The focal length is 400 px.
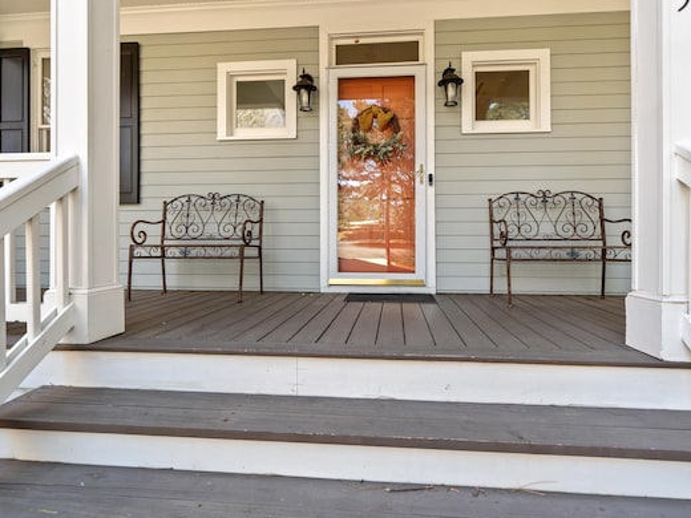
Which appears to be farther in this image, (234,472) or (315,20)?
(315,20)

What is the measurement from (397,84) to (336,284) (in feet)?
5.77

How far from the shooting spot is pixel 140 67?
361 centimetres

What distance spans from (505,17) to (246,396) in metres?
3.38

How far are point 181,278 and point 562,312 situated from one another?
3.00 metres

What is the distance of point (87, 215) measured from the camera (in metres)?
1.62

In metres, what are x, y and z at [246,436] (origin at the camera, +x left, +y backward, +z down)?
(0.28, -1.20, 0.51)

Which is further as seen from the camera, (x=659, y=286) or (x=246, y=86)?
(x=246, y=86)

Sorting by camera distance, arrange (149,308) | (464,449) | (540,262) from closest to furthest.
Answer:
(464,449) → (149,308) → (540,262)

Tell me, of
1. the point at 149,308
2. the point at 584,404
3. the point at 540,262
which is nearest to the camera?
the point at 584,404

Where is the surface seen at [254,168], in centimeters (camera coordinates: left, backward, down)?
(77, -349, -78)

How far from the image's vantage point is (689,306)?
1.30 meters

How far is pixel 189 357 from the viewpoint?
1.51m

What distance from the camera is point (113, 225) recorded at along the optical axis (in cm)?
177

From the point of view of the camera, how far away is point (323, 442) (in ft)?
3.82

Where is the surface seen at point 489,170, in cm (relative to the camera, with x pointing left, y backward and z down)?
(-118, -320, -72)

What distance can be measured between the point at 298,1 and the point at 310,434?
343 centimetres

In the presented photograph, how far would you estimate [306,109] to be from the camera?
334 cm

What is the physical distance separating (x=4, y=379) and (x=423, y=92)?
309 centimetres

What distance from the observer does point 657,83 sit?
135cm

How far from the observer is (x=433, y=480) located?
44.5 inches

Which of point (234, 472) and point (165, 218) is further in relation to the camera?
point (165, 218)

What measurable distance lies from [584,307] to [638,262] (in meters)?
1.15
